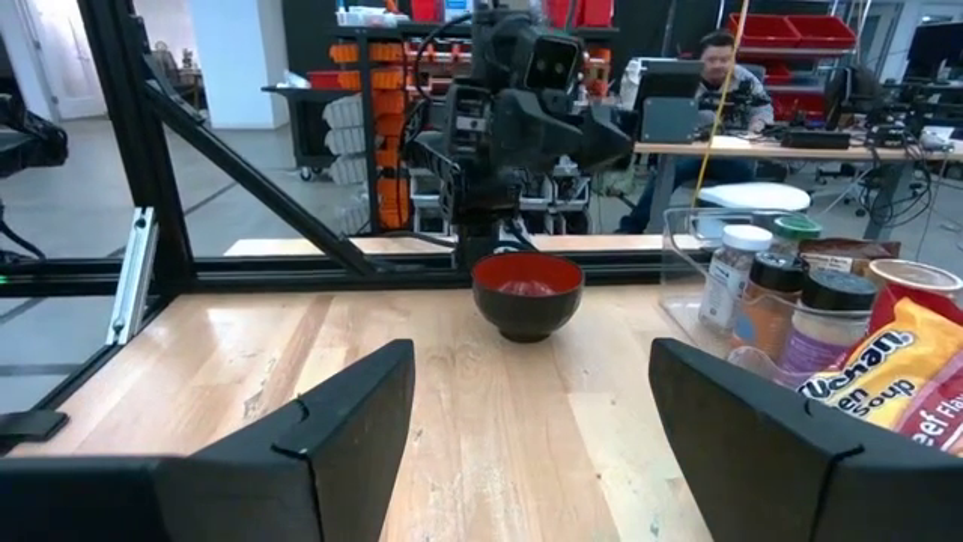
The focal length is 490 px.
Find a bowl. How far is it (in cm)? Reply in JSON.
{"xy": [527, 283], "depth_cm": 53.3}
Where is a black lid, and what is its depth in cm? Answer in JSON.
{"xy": [837, 291], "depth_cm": 35.2}
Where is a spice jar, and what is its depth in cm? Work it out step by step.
Location: (747, 240)
Edge pixels: (707, 324), (751, 227)
Apparent size = sqrt((751 - 707)**2 + (324 - 227)**2) = 107 px
True size ~ 10.8 cm
Depth = focal length * true size / apparent size = 490 * 10.8 / 107 = 49.5 cm
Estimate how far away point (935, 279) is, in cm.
37.5
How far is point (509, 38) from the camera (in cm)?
44.3
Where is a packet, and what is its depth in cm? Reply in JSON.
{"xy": [894, 386], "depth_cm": 21.9}
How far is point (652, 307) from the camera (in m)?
0.575
